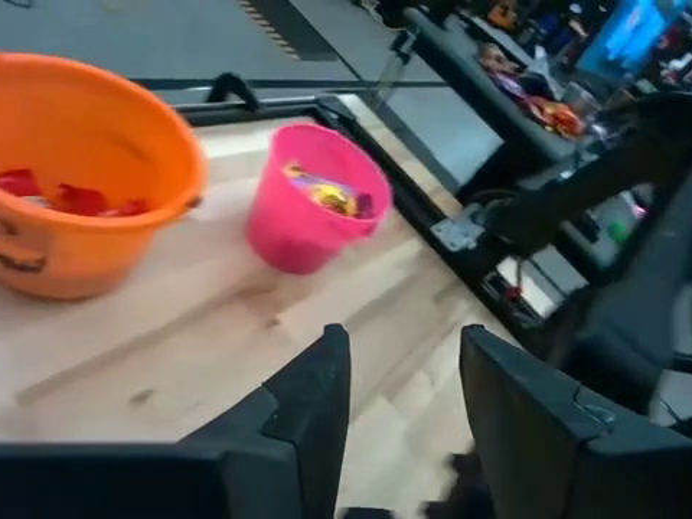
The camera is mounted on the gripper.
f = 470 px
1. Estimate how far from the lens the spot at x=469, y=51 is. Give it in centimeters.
103.7 cm.
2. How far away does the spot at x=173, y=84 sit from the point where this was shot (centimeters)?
205.8 cm.
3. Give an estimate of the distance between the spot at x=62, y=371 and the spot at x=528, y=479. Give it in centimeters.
37.4 cm.
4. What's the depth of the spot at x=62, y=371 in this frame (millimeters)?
353 mm.
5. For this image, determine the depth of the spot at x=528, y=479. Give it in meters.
0.071 m.
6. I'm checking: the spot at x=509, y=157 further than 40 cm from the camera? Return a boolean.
True
